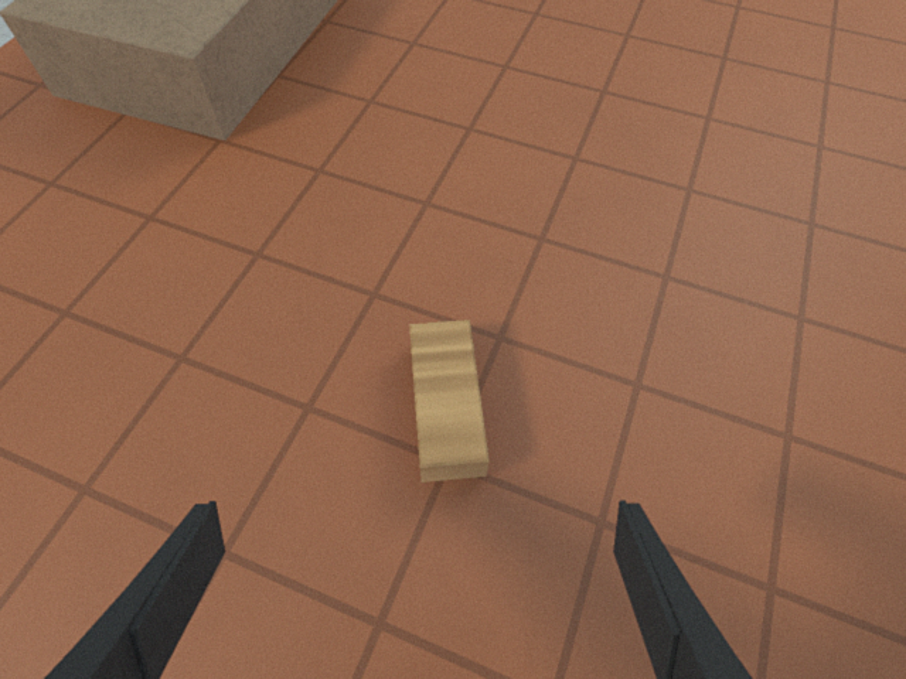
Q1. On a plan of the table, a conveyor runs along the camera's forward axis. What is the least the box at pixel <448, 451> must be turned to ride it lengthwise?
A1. 7°.

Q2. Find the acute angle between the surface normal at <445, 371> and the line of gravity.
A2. 0°.

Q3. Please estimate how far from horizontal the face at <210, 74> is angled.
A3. 90°.

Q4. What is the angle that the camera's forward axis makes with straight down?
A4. 31°.

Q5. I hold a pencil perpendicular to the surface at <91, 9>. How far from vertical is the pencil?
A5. 0°.

